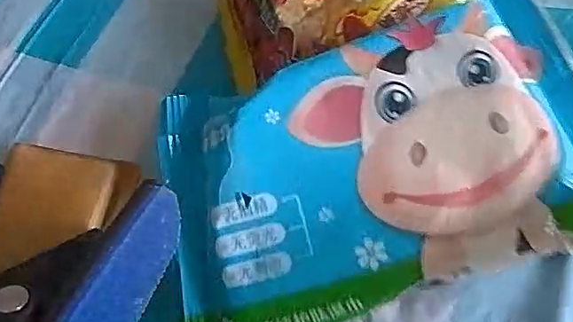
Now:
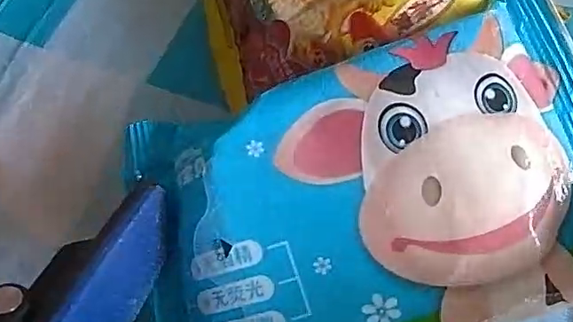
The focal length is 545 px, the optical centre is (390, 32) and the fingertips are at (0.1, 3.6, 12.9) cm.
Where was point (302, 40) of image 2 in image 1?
[304, 41]
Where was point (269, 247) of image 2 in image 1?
[282, 199]
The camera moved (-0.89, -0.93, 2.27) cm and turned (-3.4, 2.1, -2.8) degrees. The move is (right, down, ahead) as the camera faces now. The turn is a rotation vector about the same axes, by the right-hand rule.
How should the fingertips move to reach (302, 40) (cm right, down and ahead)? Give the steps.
In image 1: (304, 41)
Lens distortion: small
Corrected for the turn = (304, 41) rotated by (3.4, -2.1, 2.8) degrees = (284, 4)
Parallax in y = 4 - 40 = -36 px
Pixels from centre = 4 - 32 = -28 px
Depth = (focal length * move down - pixels from centre * move ahead) / parallax = (545 * (-0.93) - (-28) * 2.27) / (-36) = (-506.85 - (-63.56)) / (-36) = -443.29 / (-36) = 12.3 cm
Right of the camera = (x - centre x) * depth / focal length = (302 - 390) * 12.3 / 545 = -2.0 cm
Down from the camera = (y - centre y) * depth / focal length = (40 - 32) * 12.3 / 545 = 0.2 cm
From the fingertips = (right, down, depth) - fingertips = (-2.0, 0.2, 12.3) - (0.1, 3.6, 12.9) = (-2.1, -3.4, -0.6) cm
Between the fingers? no
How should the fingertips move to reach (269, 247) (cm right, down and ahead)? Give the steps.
In image 1: (282, 199)
Lens distortion: large, but it mostly cancels out here
Corrected for the turn = (282, 199) rotated by (3.4, -2.1, 2.8) degrees = (256, 160)
Parallax in y = 160 - 247 = -87 px
Pixels from centre = 160 - 32 = 128 px
Depth = (focal length * move down - pixels from centre * move ahead) / parallax = (545 * (-0.93) - 128 * 2.27) / (-87) = (-506.85 - 290.56) / (-87) = -797.41 / (-87) = 9.2 cm
Right of the camera ≈ -2.2 cm
Down from the camera ≈ 3.9 cm
From the fingertips = (right, down, depth) - fingertips = (-2.2, 3.9, 9.2) - (0.1, 3.6, 12.9) = (-2.3, 0.3, -3.7) cm
Between the fingers? maybe
